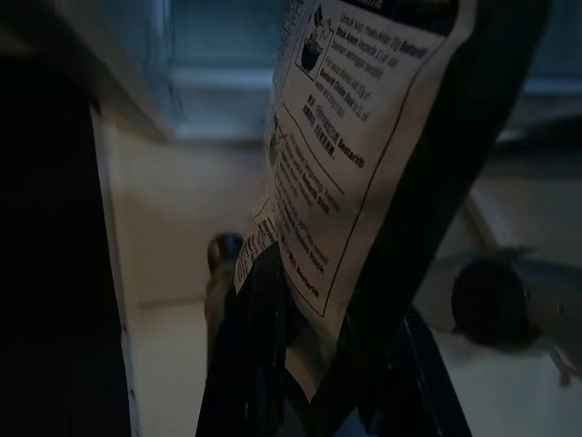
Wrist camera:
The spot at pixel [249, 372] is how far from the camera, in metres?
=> 0.062m
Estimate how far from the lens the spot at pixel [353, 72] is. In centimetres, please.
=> 6.2cm
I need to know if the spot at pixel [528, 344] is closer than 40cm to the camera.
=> yes
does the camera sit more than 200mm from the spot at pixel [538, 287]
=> yes
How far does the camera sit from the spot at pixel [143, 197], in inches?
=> 21.2in
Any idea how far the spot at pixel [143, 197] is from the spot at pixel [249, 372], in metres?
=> 0.525m
